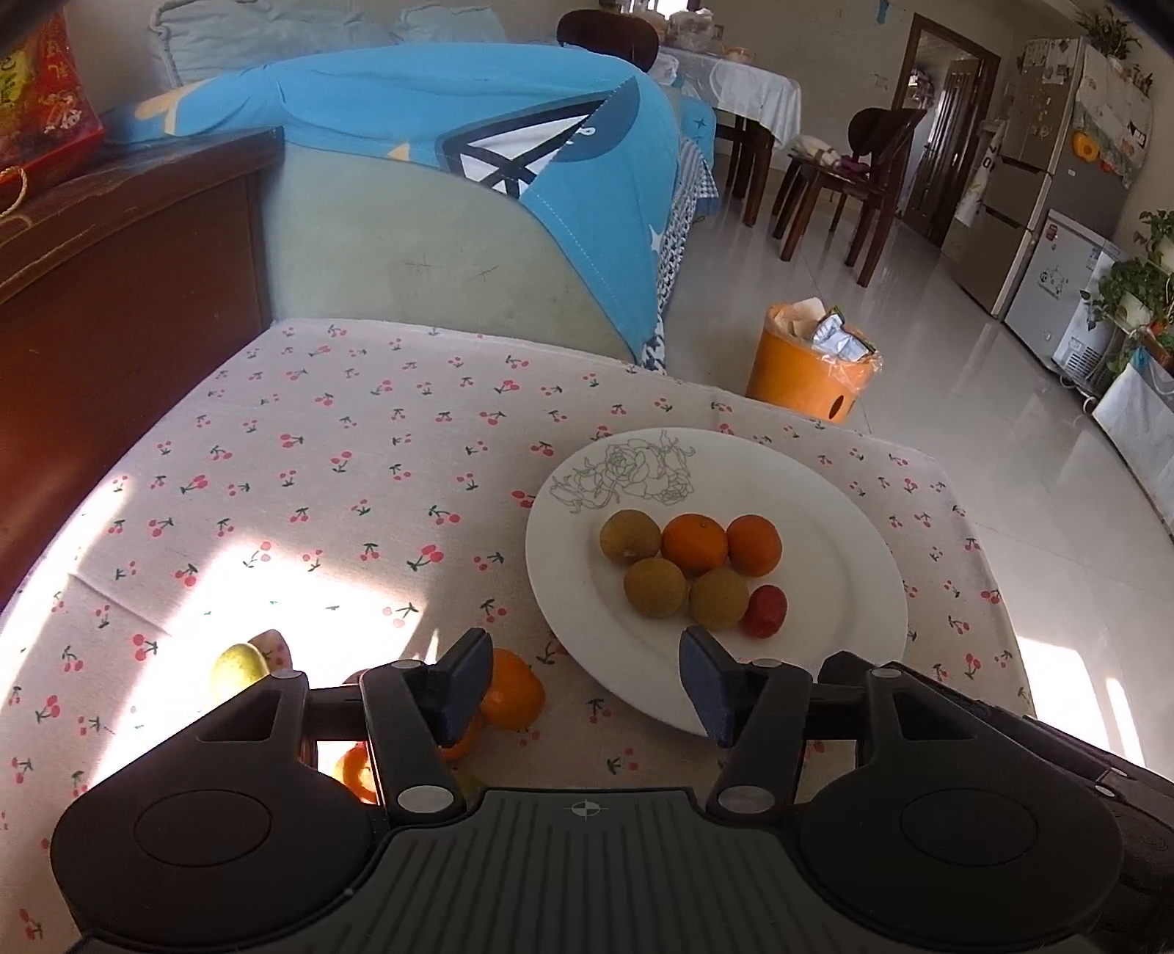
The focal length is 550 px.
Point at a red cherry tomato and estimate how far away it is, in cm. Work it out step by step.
Position in the image: (767, 611)
Edges: (756, 638), (775, 586)
Apparent size = sqrt((775 - 756)^2 + (638 - 586)^2) = 55 px
Actual size ≈ 2.6 cm
Depth = focal length * actual size / apparent size = 550 * 2.6 / 55 = 26.0 cm
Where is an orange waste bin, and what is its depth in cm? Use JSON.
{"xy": [815, 368], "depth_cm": 73.2}
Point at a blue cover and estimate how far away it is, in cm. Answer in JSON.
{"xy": [456, 147], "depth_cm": 30.3}
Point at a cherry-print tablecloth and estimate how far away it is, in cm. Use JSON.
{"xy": [331, 470], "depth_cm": 29.2}
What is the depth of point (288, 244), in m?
0.36
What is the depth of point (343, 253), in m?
0.37
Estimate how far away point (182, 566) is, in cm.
22.4
